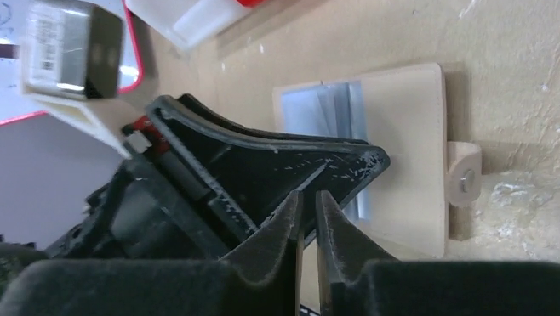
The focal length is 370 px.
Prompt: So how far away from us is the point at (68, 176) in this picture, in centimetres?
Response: 71.0 cm

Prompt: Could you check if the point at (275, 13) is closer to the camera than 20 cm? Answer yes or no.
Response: no

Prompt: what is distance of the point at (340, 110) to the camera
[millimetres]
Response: 256 mm

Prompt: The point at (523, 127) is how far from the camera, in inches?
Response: 6.4 in

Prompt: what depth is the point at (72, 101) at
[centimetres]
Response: 17.4 cm

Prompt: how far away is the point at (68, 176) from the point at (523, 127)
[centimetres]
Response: 74.3 cm

